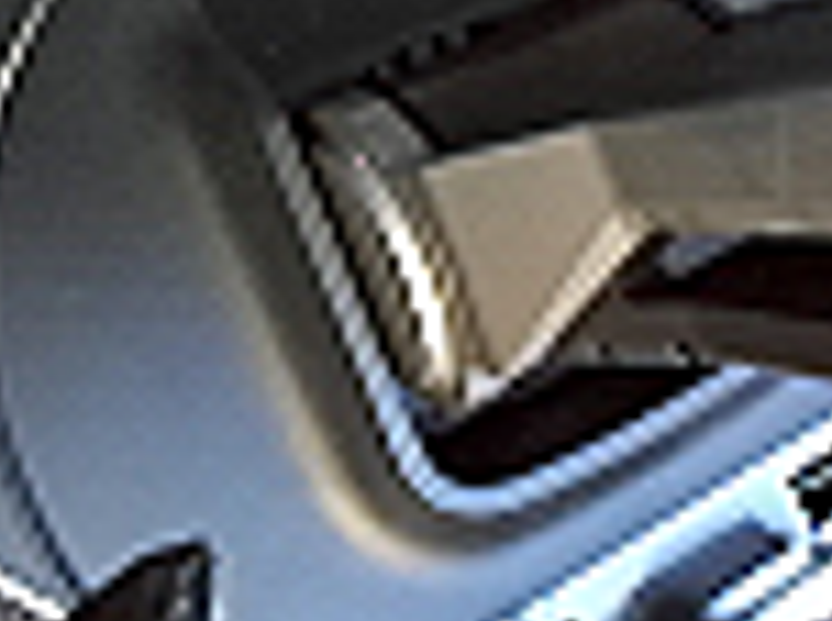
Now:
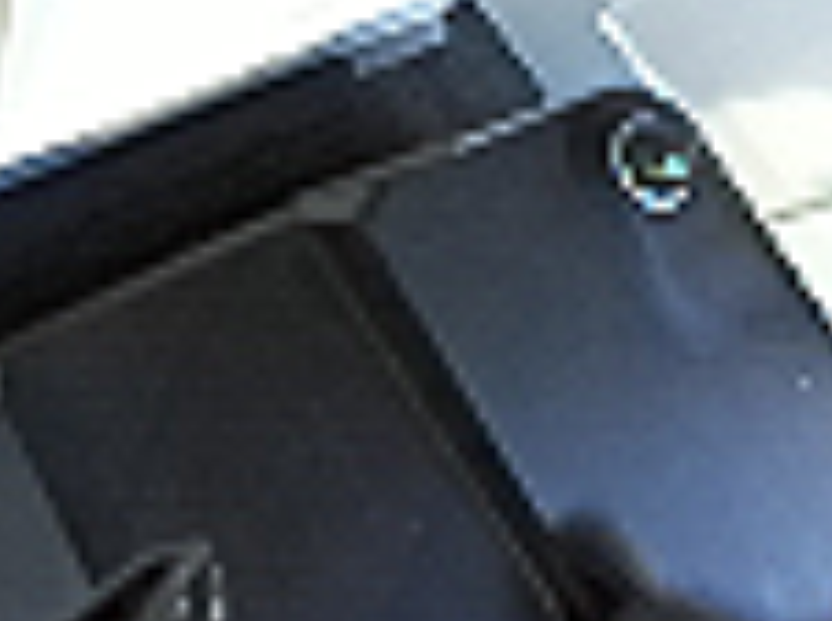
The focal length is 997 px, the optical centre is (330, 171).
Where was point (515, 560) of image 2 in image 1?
out of view
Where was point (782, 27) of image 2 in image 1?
out of view
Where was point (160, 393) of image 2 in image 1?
out of view
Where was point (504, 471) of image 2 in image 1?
out of view
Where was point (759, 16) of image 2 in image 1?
out of view
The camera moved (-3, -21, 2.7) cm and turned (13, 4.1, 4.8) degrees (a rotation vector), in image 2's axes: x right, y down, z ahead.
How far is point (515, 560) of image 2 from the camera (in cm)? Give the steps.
Same point in image 1: out of view, so can't triangulate
Estimated depth ≈ 48.7 cm
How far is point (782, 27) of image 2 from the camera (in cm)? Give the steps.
Same point in image 1: out of view, so can't triangulate
Estimated depth ≈ 64.6 cm
